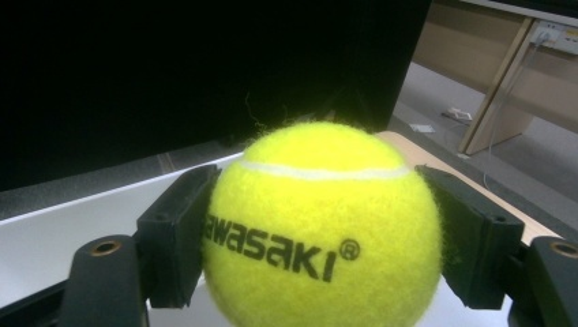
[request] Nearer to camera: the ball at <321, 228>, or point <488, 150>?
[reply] The ball at <321, 228>
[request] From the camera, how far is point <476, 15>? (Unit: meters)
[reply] Roughly 1.372 meters
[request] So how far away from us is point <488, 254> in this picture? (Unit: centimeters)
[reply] Roughly 6.8 centimeters
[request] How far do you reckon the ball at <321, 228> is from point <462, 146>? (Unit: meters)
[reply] Roughly 1.801 meters
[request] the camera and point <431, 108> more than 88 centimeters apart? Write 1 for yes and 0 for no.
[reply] 1
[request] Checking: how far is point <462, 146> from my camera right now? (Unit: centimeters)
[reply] Roughly 159.2 centimeters
